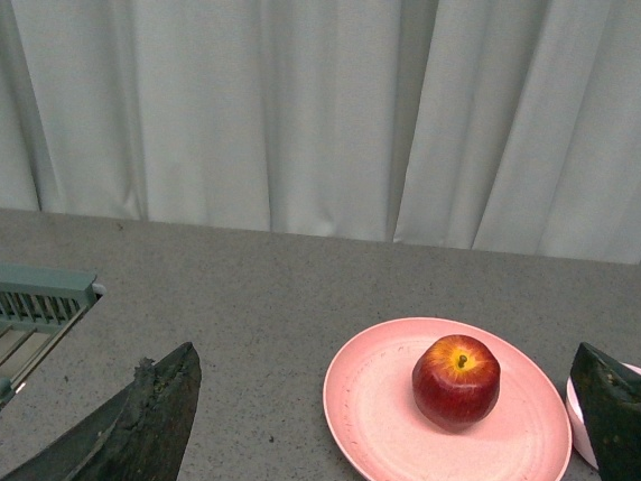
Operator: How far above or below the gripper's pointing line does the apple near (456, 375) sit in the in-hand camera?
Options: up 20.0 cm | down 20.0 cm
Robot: down 20.0 cm
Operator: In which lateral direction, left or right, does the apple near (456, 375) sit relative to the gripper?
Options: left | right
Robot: right
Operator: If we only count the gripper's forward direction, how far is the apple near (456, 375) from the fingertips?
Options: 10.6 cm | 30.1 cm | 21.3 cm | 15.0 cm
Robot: 21.3 cm
